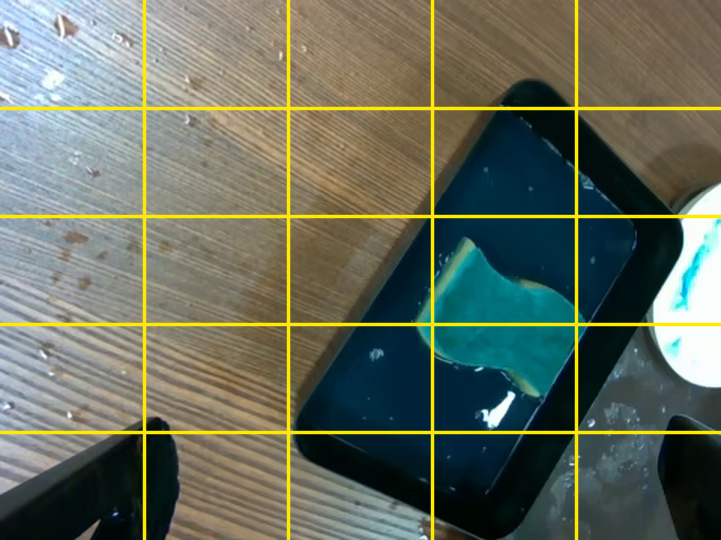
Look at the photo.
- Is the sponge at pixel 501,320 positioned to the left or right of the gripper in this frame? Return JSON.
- {"answer": "right"}
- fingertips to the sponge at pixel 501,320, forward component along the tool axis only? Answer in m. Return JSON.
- {"answer_m": 0.205}
